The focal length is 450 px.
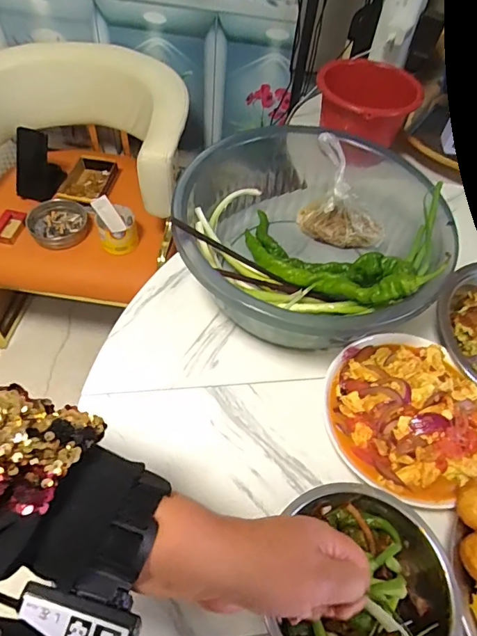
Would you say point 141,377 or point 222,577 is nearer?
point 222,577

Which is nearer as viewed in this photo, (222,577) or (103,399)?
(222,577)

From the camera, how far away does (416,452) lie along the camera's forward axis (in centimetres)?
47.3

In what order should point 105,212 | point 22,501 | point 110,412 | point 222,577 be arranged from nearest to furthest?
point 22,501, point 222,577, point 110,412, point 105,212

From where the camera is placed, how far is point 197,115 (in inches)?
49.42

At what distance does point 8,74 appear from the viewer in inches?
41.87

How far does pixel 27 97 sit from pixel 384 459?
113.6cm

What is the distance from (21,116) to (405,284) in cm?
108.7

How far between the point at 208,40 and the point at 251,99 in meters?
0.176

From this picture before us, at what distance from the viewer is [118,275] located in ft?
3.727

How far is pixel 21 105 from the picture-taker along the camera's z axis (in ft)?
3.646

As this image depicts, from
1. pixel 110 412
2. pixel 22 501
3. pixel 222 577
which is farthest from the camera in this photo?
pixel 110 412

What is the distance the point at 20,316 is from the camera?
1.465 meters

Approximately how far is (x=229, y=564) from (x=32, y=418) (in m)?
0.144

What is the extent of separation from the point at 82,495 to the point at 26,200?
1107 mm

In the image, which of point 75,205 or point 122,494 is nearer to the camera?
point 122,494

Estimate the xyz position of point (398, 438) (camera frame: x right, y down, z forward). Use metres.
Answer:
(0.168, 0.127, 0.480)

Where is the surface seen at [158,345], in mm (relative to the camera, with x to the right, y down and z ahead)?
(-102, 35, 580)

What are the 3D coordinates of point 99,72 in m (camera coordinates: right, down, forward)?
(-0.335, -0.590, 1.095)

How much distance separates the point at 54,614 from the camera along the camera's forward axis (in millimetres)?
255

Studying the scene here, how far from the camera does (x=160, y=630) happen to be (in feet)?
1.322

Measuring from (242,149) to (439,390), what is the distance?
1.317ft

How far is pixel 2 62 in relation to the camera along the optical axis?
106.6 cm
